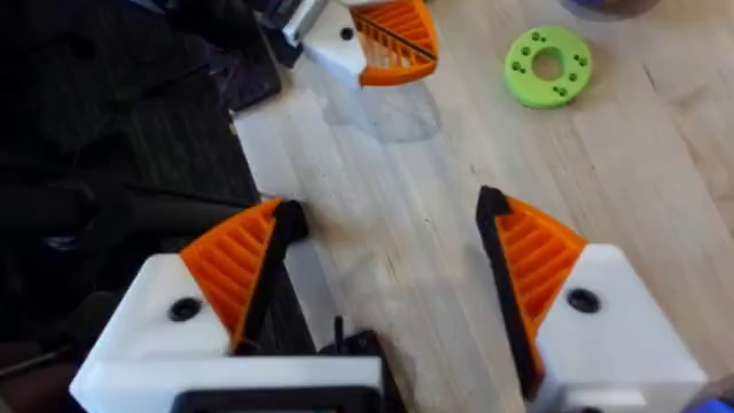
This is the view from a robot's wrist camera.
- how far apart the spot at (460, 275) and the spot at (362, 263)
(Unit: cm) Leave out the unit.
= 10.9
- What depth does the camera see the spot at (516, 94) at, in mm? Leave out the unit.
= 463
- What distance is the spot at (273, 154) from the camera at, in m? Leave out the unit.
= 0.507
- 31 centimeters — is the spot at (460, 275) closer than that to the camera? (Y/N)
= N
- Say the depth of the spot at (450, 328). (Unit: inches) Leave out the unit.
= 18.0
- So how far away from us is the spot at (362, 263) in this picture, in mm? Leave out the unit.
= 477
